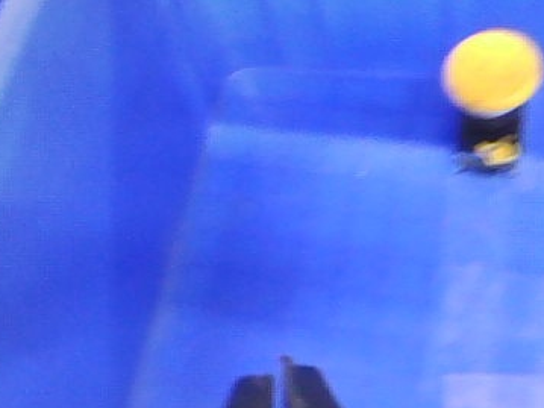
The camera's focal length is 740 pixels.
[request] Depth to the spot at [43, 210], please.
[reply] 29.0 centimetres
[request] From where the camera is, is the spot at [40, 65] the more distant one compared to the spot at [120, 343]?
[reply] no
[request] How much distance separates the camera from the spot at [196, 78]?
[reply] 40.8 centimetres
